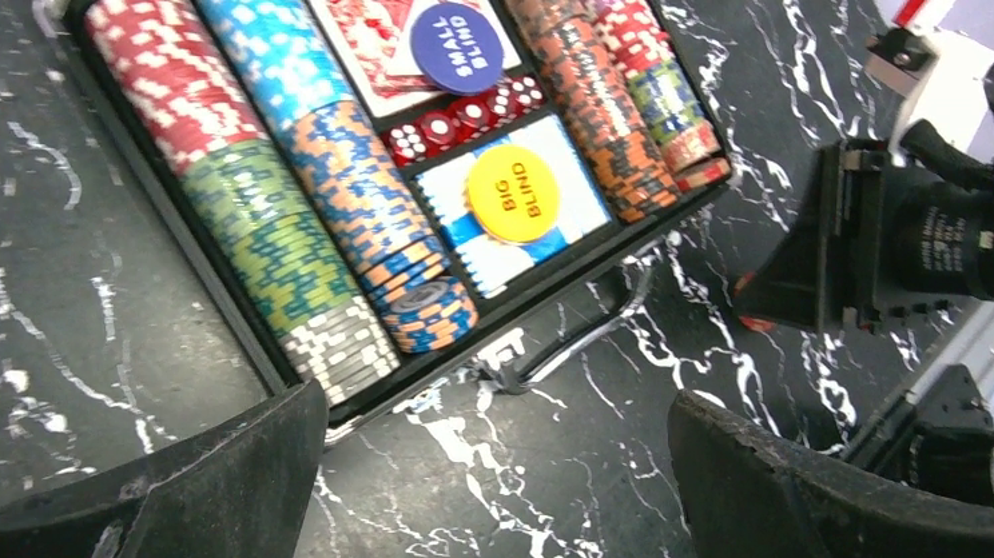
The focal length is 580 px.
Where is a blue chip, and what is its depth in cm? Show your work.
Pixel: (454, 43)
Edges: (412, 49), (503, 49)
Size in the image = 503 - 412 = 91 px
Physical size ≈ 4.7 cm
Depth = focal length × physical size / size in the image = 580 × 4.7 / 91 = 30.0 cm
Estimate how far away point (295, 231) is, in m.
0.229
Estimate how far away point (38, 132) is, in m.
0.236
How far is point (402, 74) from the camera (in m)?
0.273
